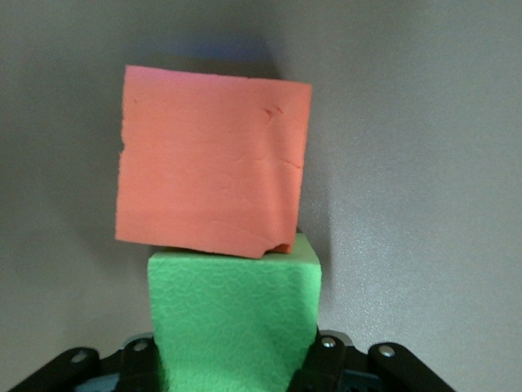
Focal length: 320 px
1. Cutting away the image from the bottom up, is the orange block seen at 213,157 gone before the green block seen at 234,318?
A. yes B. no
B
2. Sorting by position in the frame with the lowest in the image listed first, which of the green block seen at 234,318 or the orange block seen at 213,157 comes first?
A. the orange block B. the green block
B
